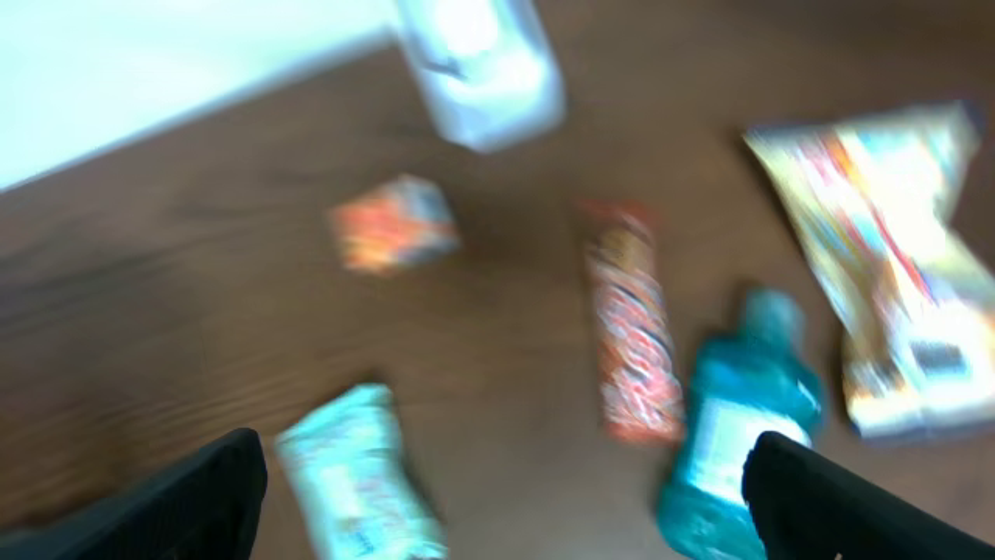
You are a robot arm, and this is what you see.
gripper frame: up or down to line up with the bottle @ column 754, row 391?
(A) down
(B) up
(A)
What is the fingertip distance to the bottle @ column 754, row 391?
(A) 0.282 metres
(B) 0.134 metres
(A)
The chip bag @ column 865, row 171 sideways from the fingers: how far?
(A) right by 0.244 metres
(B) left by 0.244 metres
(A)
